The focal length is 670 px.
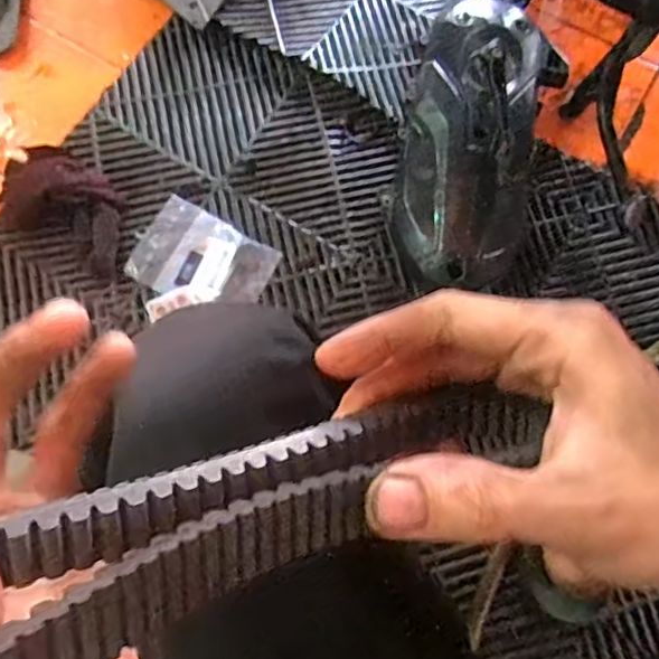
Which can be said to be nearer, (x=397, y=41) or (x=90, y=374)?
(x=90, y=374)

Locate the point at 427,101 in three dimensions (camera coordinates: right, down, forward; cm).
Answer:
(11.8, -27.2, 77.1)

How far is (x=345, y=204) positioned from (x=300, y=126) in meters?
0.124

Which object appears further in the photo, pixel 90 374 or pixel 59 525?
pixel 90 374

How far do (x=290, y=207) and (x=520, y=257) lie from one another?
0.935ft

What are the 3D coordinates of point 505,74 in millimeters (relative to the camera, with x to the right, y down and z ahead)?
(209, -303, 761)

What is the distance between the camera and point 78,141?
0.829 metres

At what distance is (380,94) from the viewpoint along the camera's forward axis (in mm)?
840

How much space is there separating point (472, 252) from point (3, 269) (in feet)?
1.776

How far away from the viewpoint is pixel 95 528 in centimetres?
19.0

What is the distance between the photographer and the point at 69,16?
2.932 feet

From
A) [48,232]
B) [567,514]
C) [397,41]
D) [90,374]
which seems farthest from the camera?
[397,41]

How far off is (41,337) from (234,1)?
784 millimetres

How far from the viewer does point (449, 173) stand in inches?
28.69

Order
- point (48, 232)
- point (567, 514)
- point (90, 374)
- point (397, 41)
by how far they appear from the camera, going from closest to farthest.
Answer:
point (567, 514), point (90, 374), point (48, 232), point (397, 41)

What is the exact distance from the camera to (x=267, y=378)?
28.5 centimetres

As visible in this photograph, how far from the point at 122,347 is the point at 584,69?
2.609 feet

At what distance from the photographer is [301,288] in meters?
0.787

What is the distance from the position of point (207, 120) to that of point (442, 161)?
12.49 inches

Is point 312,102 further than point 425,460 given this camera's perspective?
Yes

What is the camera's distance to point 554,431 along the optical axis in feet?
0.687

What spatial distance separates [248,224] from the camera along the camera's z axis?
809mm

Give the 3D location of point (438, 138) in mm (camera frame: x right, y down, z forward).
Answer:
(125, -221, 748)
